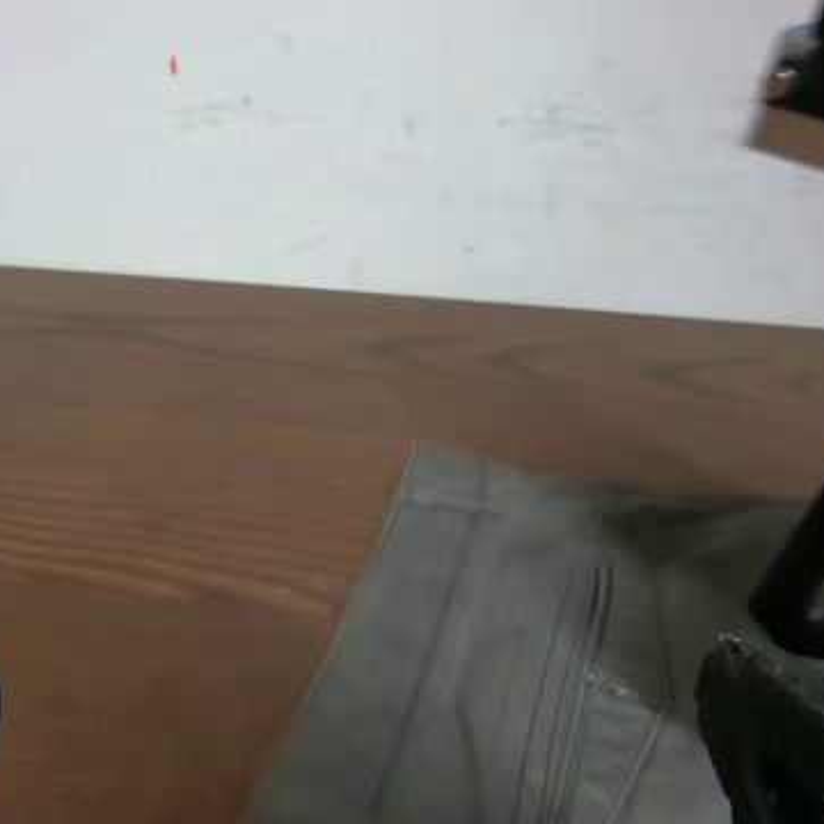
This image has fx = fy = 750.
Give me the side offset to the grey cloth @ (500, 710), measured from the fingertips.
[1] 5.8 cm right
[2] 5.8 cm left
[1] 5.8 cm right

Estimate the camera's range to the grey cloth.
[1] 43.2 cm
[2] 28.5 cm
[2] 28.5 cm

In the gripper frame, where vertically is the grey cloth compared with the gripper's line of pointing?
[1] 15.6 cm up
[2] 15.6 cm down
[2] 15.6 cm down

